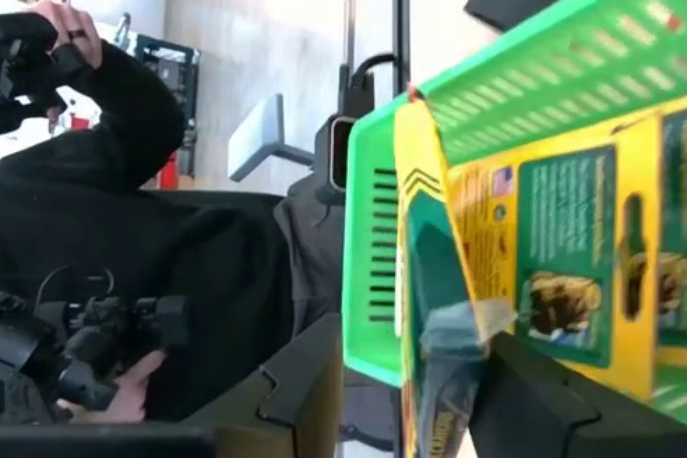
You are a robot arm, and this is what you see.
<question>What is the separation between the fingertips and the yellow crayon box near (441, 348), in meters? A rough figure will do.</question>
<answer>approx. 0.03 meters</answer>
